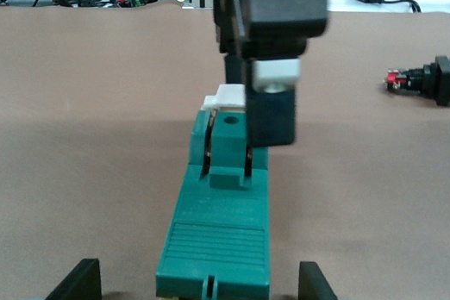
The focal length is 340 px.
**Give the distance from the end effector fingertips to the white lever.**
Roughly 4in.

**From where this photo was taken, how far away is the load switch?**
Roughly 6in.

